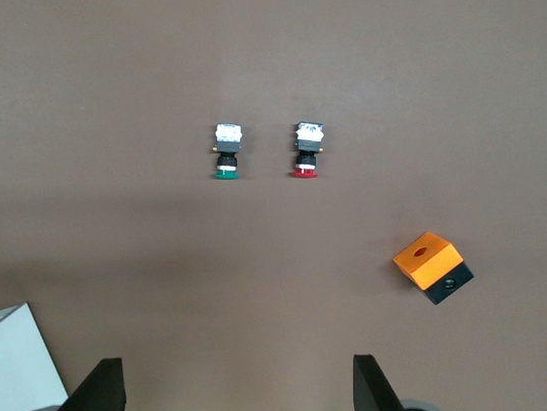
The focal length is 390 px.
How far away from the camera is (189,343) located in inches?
25.00

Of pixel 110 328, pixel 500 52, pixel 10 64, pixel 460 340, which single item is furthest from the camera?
pixel 460 340

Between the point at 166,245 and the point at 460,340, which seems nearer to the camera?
the point at 166,245

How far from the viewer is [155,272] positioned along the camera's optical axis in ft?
1.998

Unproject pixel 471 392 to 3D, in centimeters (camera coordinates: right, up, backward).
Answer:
(35.2, -33.1, -68.2)

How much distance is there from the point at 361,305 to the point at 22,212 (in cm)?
55.1

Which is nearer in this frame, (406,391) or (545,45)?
(545,45)

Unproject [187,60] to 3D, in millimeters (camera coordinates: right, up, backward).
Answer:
(-122, 205, -556)

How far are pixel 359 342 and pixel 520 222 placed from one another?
323 millimetres

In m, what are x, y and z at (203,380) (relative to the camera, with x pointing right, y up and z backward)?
(-0.119, -0.297, -0.649)

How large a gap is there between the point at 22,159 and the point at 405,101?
1.871ft

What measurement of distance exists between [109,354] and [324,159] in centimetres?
47.3

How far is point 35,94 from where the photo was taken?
55.2cm

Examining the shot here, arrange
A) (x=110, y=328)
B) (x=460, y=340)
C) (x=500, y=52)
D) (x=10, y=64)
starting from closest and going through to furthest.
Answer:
(x=10, y=64)
(x=500, y=52)
(x=110, y=328)
(x=460, y=340)

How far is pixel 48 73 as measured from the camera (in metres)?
0.548

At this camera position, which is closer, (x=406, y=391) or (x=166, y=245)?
(x=166, y=245)

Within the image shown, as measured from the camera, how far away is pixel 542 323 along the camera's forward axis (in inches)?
26.15

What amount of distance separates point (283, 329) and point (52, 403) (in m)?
0.379

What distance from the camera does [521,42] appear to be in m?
0.577

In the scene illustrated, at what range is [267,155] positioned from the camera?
0.587 metres

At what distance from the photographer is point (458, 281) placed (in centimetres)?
55.8

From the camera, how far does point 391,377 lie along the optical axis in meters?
0.668

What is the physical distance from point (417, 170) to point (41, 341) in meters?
0.652
